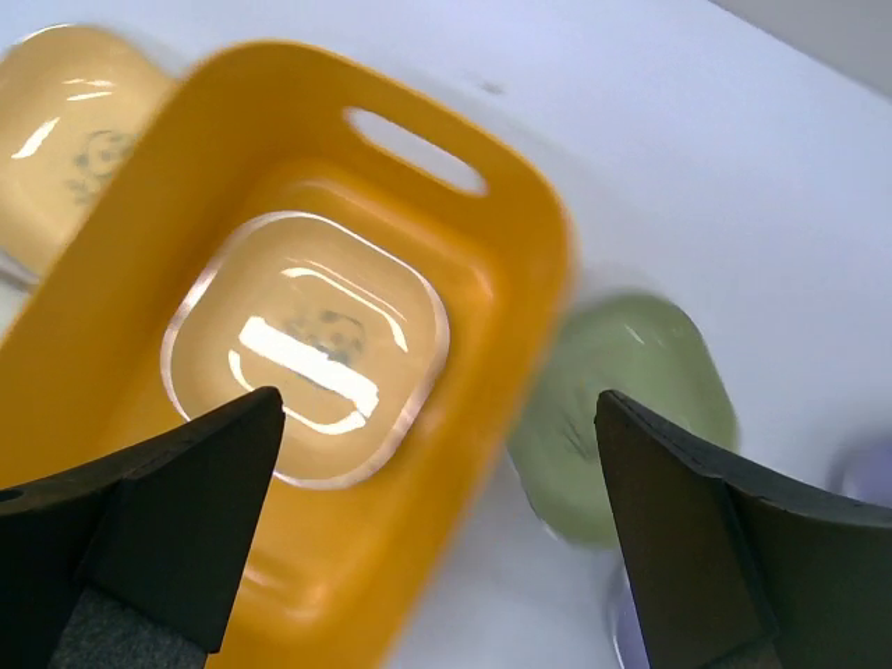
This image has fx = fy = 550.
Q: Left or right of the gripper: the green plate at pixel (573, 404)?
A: Right.
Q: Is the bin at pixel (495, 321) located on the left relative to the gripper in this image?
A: No.
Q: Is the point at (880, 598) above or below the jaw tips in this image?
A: Below.
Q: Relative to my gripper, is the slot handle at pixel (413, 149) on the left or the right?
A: Left.
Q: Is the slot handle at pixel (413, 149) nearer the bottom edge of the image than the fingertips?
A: No.
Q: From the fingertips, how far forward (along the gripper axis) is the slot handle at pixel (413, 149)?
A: 7.9 inches.
